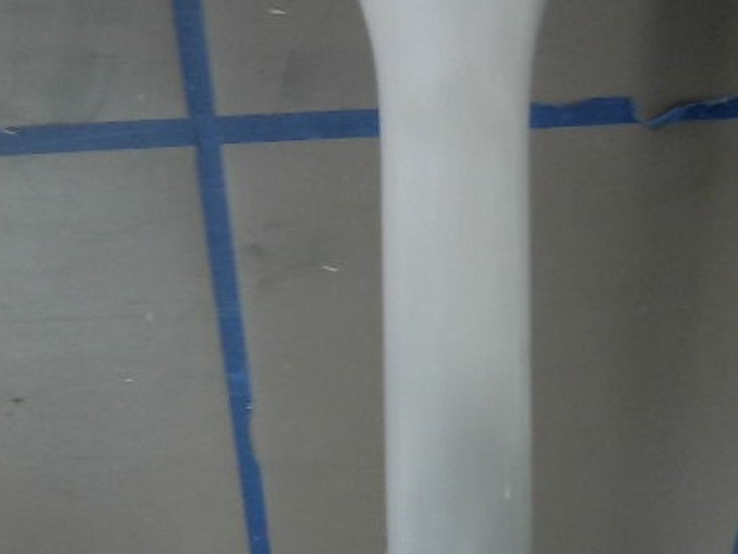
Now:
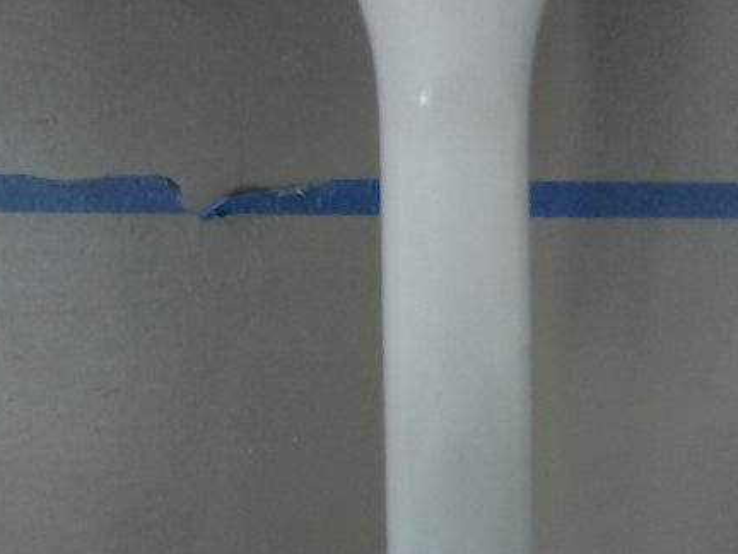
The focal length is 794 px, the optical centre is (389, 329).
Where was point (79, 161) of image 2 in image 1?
[568, 88]
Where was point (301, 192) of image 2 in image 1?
[721, 102]
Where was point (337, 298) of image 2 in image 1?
[732, 182]
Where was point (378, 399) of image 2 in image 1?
out of view
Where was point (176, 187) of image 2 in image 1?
[633, 104]
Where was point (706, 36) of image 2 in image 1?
out of view
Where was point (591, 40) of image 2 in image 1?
out of view
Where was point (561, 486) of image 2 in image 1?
out of view
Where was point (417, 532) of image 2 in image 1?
moved
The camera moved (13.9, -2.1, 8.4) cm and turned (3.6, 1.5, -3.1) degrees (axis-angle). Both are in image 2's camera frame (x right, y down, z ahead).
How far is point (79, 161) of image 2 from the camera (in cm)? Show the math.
In image 1: (568, 88)
Lens distortion: small
Corrected for the turn = (568, 88) rotated by (-3.6, -1.5, 3.1) degrees = (555, 152)
Disparity in x = 555 - 79 = 476 px
Pixels from centre = 555 - 389 = 166 px
Depth = (focal length * move right - pixels from centre * move ahead) / disparity = (794 * 13.9 - 166 * 8.4) / 476 = (11036.6 - 1394.4) / 476 = 9642.2 / 476 = 20.3 cm
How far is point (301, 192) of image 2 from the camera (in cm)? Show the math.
In image 1: (721, 102)
Lens distortion: small
Corrected for the turn = (721, 102) rotated by (-3.6, -1.5, 3.1) degrees = (702, 174)
Disparity in x = 702 - 301 = 401 px
Pixels from centre = 702 - 389 = 313 px
Depth = (focal length * move right - pixels from centre * move ahead) / disparity = (794 * 13.9 - 313 * 8.4) / 401 = (11036.6 - 2629.2) / 401 = 8407.4 / 401 = 21.0 cm
